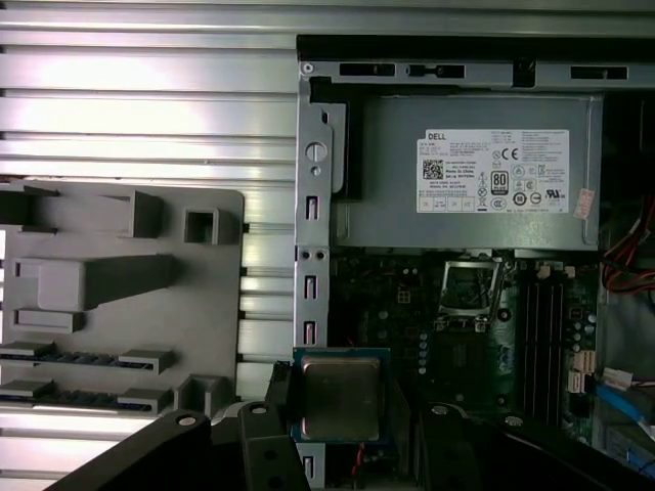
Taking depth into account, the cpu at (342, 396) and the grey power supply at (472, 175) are 5.0 in apart.
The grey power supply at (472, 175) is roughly 3.0 in across.
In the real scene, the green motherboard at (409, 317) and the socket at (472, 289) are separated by 2.3 in, point to point.
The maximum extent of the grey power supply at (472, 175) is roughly 4.8 in.
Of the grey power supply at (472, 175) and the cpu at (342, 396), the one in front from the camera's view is the cpu.
